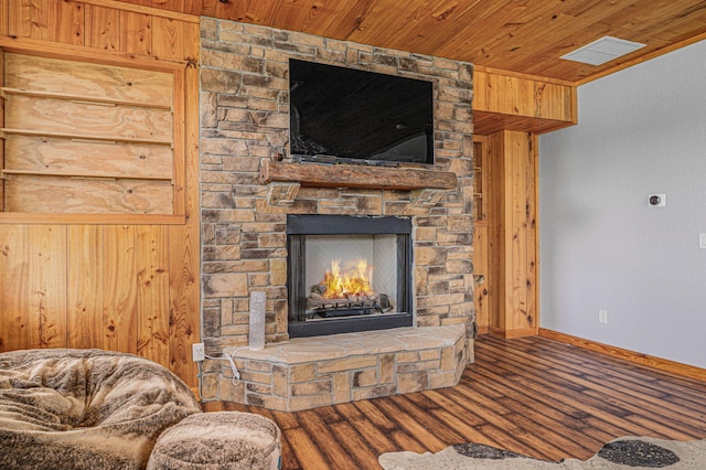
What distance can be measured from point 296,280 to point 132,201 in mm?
1250

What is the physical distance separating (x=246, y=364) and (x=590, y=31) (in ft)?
10.9

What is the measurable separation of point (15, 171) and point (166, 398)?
184 centimetres

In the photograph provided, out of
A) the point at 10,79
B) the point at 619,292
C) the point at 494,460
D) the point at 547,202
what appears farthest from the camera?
the point at 547,202

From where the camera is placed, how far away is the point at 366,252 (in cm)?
380

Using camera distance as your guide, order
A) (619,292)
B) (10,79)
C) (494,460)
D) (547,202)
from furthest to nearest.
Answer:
(547,202) > (619,292) > (10,79) > (494,460)

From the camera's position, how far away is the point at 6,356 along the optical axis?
6.66ft

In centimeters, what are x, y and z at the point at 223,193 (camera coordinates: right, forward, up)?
(-86, 299, 28)

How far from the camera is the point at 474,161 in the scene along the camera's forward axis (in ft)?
16.4

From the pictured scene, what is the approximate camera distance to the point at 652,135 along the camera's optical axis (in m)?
3.66

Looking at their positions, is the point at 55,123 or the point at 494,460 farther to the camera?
the point at 55,123

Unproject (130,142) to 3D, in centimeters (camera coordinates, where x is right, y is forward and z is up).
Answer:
(-150, 304, 62)

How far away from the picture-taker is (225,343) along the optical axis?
298 cm

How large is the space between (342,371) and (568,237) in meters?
2.84

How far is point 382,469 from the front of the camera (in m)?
2.04

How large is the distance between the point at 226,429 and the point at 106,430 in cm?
39

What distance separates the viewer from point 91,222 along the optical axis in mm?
2756

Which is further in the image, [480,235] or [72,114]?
[480,235]

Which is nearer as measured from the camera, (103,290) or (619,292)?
(103,290)

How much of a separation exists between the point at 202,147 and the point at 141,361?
57.4 inches

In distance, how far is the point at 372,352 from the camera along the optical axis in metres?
2.96

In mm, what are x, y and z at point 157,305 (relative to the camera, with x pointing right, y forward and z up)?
(-1274, 2922, -456)

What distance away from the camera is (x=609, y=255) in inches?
159
